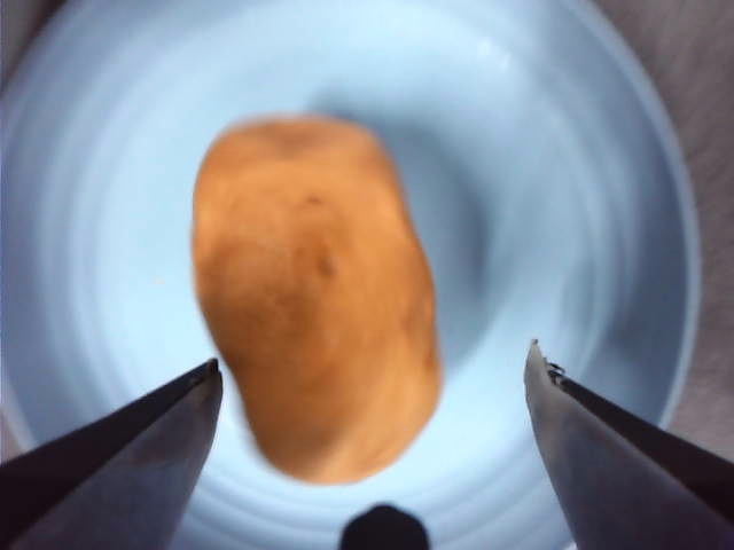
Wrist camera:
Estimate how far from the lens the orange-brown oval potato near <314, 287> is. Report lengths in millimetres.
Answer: 111
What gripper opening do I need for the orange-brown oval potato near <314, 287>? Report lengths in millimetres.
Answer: 52
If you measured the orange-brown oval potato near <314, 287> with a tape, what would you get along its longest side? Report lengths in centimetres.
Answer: 8.7
